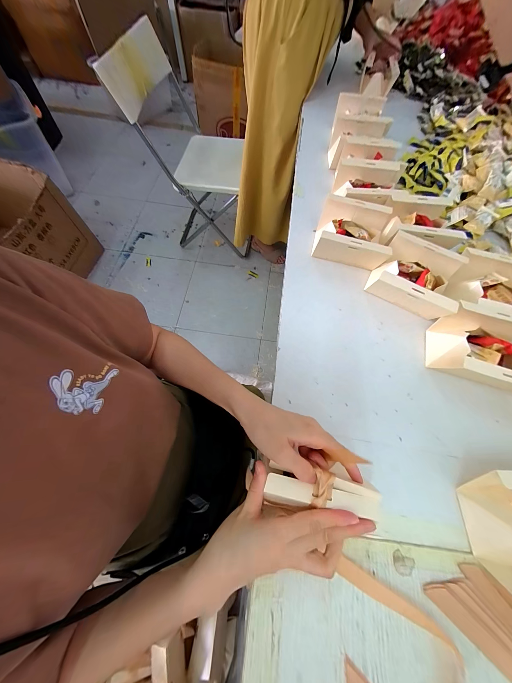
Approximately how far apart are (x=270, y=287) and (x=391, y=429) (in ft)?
3.438

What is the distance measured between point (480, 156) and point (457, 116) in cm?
26.3

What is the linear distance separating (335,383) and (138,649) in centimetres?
38.0

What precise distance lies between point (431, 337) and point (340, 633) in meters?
0.417

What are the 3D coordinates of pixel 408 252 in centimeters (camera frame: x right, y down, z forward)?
(28.7, -16.8, 42.6)

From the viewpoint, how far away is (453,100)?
0.688m

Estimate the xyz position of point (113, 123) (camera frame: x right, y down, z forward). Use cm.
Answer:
(-97.1, -148.0, 153.2)

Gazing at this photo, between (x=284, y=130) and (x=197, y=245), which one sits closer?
(x=284, y=130)

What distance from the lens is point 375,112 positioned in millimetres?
596

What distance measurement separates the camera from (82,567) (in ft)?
0.692

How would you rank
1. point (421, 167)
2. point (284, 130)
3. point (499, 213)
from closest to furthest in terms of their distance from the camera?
point (499, 213), point (421, 167), point (284, 130)

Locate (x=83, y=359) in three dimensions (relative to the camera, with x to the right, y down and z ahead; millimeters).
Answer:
(-177, 18, 232)

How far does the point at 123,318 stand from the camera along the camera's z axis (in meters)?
0.305

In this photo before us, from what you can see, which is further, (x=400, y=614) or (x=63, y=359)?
(x=400, y=614)

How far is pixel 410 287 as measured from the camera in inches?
14.33

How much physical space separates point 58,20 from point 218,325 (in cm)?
214.1

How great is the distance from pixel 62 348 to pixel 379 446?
412 mm

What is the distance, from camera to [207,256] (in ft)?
4.331

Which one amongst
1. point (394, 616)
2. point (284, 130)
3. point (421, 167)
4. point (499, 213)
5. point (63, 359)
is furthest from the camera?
point (284, 130)

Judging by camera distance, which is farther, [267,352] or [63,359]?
[267,352]

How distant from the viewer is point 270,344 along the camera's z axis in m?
1.145

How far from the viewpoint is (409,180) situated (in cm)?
55.5

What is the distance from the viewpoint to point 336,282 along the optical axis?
44.1cm
